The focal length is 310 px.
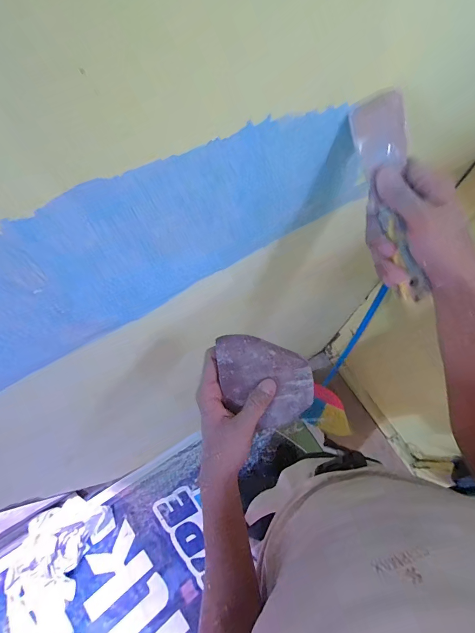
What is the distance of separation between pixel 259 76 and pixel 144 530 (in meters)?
1.656

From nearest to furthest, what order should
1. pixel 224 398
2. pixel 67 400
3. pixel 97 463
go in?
pixel 224 398 → pixel 67 400 → pixel 97 463

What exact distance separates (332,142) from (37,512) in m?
1.785

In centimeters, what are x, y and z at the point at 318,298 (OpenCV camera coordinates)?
(42.3, -9.5, 164.6)

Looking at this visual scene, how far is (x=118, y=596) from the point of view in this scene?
133.2 centimetres

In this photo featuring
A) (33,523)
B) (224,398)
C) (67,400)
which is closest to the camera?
(224,398)

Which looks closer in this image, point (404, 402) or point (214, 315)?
point (214, 315)

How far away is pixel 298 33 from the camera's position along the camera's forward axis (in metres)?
0.533

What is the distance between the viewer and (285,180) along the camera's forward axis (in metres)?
0.291

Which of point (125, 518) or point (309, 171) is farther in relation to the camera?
point (125, 518)

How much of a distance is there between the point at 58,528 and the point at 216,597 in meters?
1.390

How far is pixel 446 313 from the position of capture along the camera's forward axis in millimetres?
310

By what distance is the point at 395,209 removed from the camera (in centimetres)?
28.4

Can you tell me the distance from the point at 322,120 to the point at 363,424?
60.31 inches

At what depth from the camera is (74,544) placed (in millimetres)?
1328

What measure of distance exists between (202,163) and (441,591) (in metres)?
0.304

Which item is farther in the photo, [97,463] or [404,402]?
[404,402]

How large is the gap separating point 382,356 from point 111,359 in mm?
1217

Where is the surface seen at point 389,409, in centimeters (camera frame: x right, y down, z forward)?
(71.7, 43.7, 148.1)

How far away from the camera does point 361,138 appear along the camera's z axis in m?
0.267

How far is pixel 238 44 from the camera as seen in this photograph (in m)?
0.567

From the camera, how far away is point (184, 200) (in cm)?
24.2

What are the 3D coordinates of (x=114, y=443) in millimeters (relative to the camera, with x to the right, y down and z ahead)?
(-489, 504, 1250)
